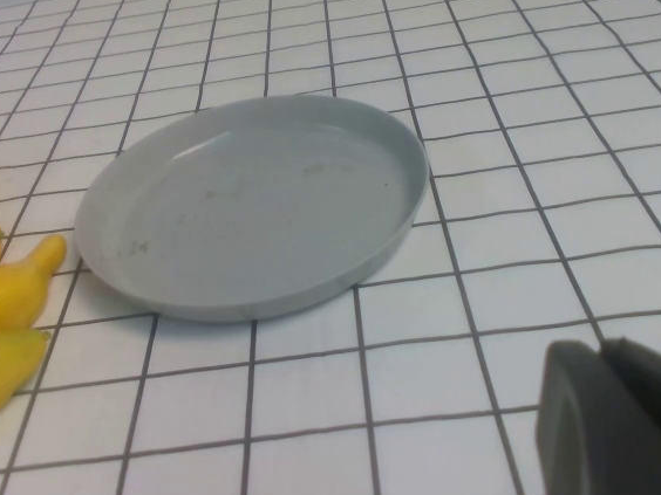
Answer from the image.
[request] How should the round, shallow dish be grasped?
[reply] Grip it gently by the rim.
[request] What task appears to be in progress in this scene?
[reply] The robot may be about to move items onto or off a dish, although the exact task is not clear.
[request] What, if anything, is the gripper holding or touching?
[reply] The visible part of the gripper does not appear to be holding or touching anything.
[request] Need depth of the grey-blue plate located at (253, 203) from the camera.
[reply] The estimated depth of the grey-blue plate located at (253, 203) from the camera is 0.400 meters.
